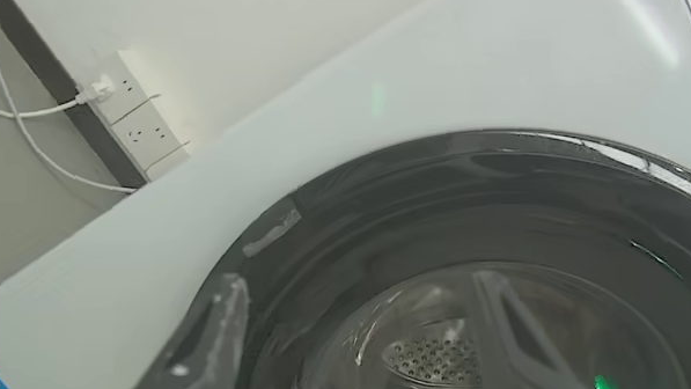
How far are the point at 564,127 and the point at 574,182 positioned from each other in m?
0.035

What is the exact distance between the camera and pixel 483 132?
1.176 ft

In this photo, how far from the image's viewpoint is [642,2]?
1.099ft

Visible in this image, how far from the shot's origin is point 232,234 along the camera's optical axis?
41.9cm

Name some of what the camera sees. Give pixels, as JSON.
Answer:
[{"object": "wall socket", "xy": [136, 107]}]

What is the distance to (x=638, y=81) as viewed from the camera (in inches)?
13.56

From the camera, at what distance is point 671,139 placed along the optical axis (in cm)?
35.1

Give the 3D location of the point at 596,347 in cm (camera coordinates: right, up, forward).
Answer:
(19.7, -12.0, 42.8)

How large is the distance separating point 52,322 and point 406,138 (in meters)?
0.337

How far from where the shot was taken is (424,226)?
36.5 cm

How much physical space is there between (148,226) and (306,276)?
0.137 metres

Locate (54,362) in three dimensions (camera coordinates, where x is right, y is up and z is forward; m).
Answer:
(-0.253, -0.147, 0.491)

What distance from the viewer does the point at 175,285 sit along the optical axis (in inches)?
17.36

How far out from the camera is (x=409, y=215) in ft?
1.189
